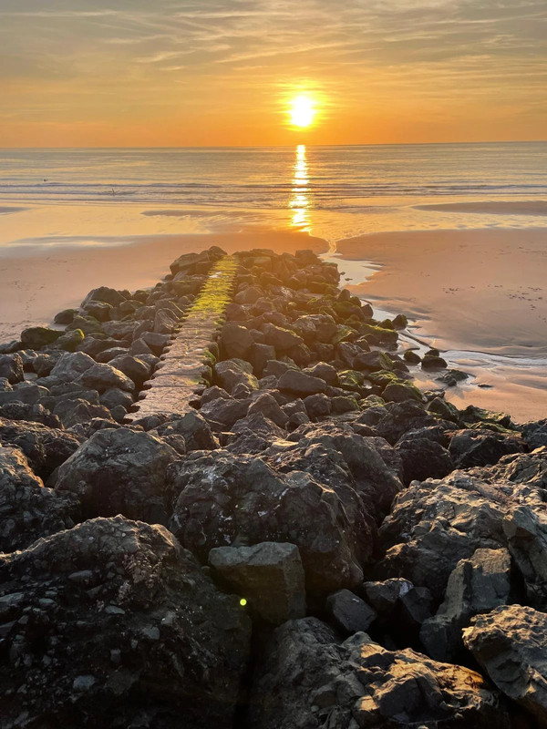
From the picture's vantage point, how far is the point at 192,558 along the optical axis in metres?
4.00

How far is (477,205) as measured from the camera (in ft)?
133

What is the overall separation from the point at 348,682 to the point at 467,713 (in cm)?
59

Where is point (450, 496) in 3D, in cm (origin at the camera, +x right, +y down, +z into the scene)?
(140, 104, 503)

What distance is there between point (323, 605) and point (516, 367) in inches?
394

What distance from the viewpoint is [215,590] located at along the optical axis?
12.6 feet

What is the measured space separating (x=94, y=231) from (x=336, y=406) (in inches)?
924

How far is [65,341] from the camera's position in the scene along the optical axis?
1338cm

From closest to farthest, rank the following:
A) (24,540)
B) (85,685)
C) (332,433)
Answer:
(85,685) < (24,540) < (332,433)

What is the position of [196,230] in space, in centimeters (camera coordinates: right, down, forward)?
(-378, -659, 3111)

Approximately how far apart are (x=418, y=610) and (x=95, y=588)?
1990mm

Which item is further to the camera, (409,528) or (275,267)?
(275,267)

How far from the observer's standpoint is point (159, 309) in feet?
47.9

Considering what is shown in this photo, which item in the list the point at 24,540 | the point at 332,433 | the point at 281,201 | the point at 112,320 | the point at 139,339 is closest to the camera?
the point at 24,540

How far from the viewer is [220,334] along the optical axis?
523 inches

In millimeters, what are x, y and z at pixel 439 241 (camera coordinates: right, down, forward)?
(7033, -5183, 26828)

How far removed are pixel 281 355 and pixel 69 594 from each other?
379 inches

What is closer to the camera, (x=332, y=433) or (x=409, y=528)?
(x=409, y=528)

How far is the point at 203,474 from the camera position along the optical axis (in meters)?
4.58

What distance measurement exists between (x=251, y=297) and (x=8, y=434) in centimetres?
1101

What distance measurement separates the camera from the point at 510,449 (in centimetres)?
705

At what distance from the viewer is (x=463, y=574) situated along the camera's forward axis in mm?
3982

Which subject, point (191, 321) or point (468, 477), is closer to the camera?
point (468, 477)
